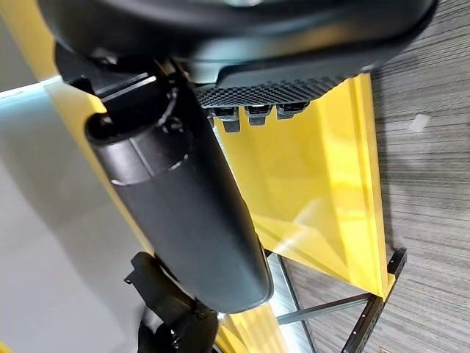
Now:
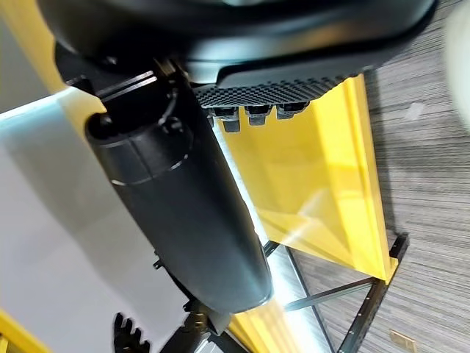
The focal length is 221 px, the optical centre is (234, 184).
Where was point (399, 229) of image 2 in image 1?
[397, 244]
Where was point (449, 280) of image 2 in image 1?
[446, 300]
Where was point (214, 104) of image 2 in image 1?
on the gripper
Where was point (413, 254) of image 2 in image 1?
[410, 270]
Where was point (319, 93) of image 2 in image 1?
on the gripper
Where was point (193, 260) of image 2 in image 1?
on the gripper
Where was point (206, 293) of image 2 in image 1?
on the gripper
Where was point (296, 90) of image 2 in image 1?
on the gripper
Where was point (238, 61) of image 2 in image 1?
on the gripper
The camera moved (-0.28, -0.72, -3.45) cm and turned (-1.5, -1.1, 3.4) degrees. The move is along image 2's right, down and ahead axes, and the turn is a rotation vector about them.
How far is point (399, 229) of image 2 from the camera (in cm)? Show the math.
In image 1: (397, 244)
Lens distortion: small
Corrected for the turn = (397, 244) rotated by (1.5, 1.1, -3.4) degrees = (406, 229)
Parallax in x = 406 - 399 = 7 px, too small to triangulate
Estimated depth ≈ 84.5 cm
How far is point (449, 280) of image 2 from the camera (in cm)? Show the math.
In image 1: (446, 300)
Lens distortion: small
Corrected for the turn = (446, 300) rotated by (1.5, 1.1, -3.4) degrees = (458, 282)
Parallax in x = 458 - 449 = 9 px, too small to triangulate
Estimated depth ≈ 81.1 cm
